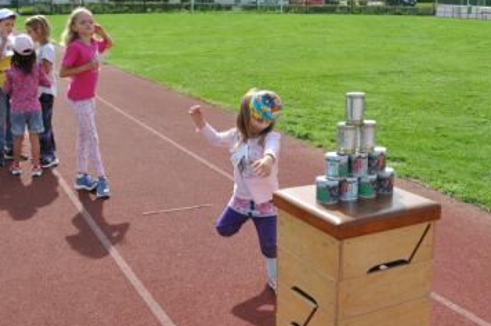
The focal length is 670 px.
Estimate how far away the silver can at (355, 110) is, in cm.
389.6
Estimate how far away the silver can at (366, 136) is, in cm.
395.1
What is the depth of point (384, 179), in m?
3.977
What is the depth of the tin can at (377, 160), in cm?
395.5
